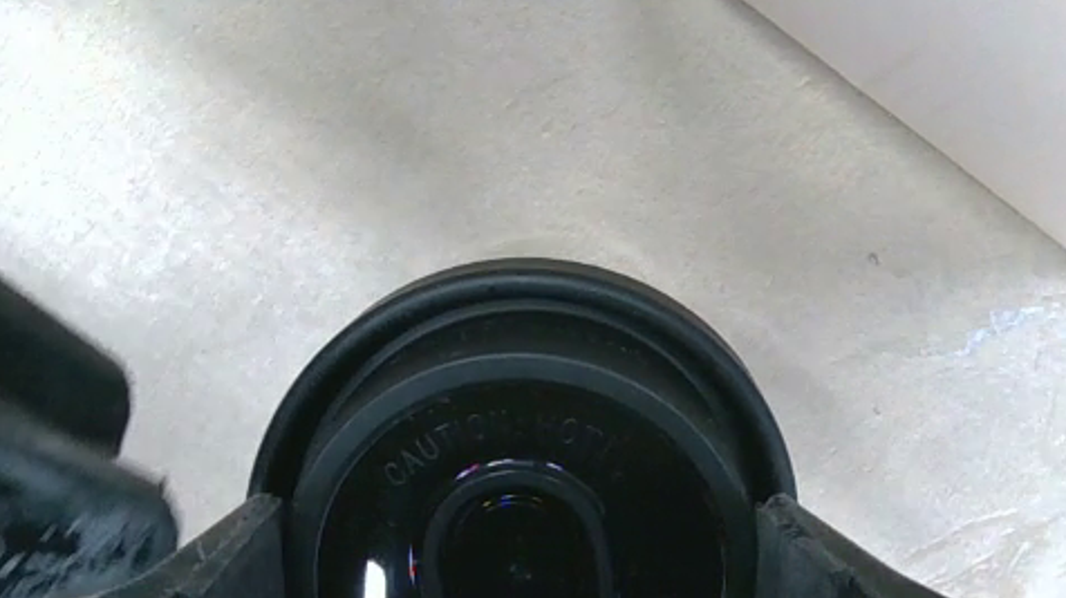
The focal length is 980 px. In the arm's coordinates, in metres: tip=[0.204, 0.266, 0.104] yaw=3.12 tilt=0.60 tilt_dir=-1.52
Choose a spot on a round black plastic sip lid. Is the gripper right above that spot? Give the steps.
Round black plastic sip lid: pixel (529, 536)
Going straight down, the gripper lands at: (522, 515)
Error right in the picture: about 0.002 m
Error up in the picture: about 0.001 m
Picture right, in the arm's axes = (cos(yaw), sin(yaw)) = (cos(3.12), sin(3.12)) = (-1.000, 0.022)
Picture up, in the arm's axes = (-sin(yaw), cos(yaw)) = (-0.022, -1.000)
Move = error right * picture right + error up * picture up = 0.002 * (-1.000, 0.022) + 0.001 * (-0.022, -1.000) = (-0.002, -0.001) m
Target = tip + move = (0.204, 0.266) + (-0.002, -0.001) = (0.202, 0.265) m
Distance to move = sqrt((-0.002)^2 + (-0.001)^2) = 0.002 m
Lined up (within 0.02 m)? 0.002 < 0.02, so yes
